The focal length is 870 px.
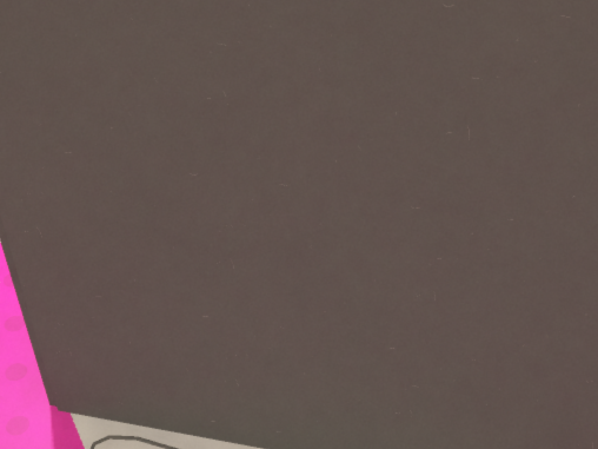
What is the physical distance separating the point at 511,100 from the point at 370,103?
0.07 meters

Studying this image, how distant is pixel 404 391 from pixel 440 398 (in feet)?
0.08

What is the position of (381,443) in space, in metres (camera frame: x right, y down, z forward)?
(0.061, 0.162, 0.645)

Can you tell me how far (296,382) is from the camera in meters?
0.61

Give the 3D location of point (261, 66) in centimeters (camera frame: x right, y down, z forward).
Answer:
(-1.8, -7.8, 43.2)

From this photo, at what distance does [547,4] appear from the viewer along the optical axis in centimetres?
38.0

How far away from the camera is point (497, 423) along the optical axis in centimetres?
60.0

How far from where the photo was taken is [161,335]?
60.4cm

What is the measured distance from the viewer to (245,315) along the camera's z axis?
0.57 m

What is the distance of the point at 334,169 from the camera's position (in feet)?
1.54

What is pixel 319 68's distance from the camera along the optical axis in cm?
42.7

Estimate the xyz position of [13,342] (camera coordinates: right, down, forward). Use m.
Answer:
(-0.244, 0.101, 0.751)

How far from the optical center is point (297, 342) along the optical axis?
580mm

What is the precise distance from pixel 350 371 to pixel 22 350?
1.016 feet

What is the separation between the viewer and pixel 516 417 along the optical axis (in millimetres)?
591
